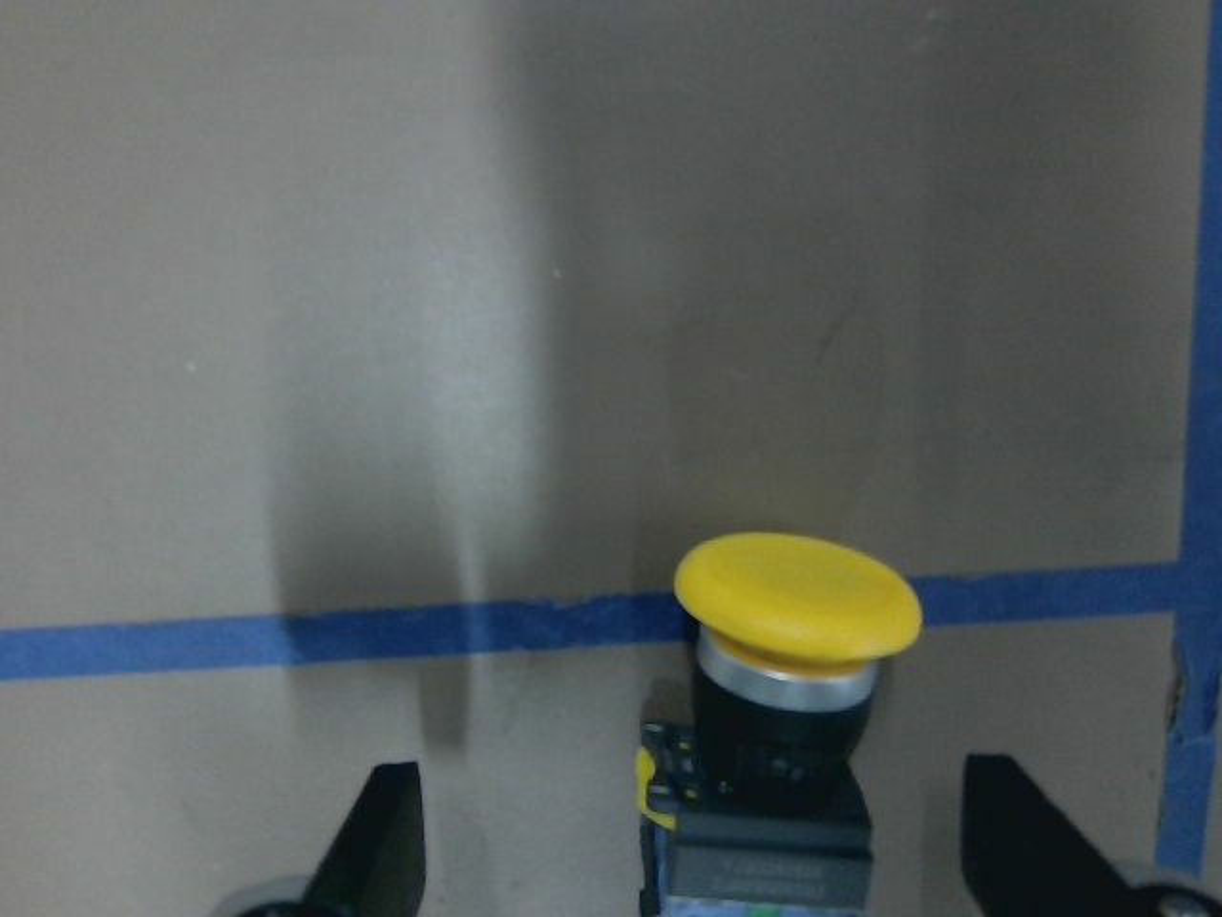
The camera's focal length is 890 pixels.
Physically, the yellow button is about 0.039 meters in length.
